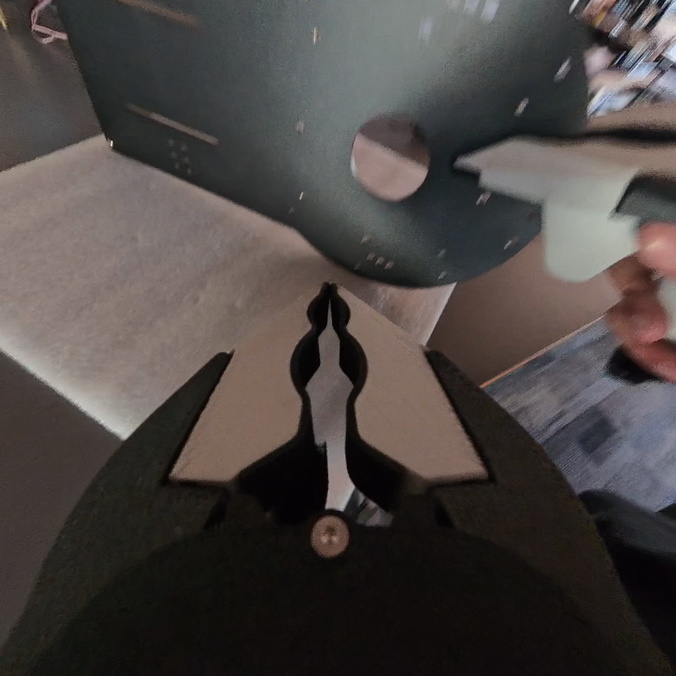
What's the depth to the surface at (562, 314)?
257 mm.
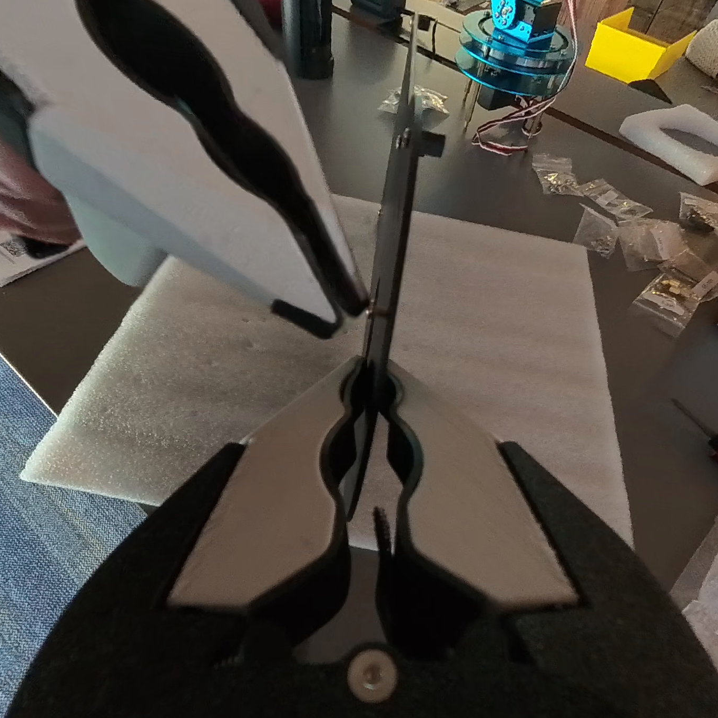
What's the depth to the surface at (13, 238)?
319 mm.
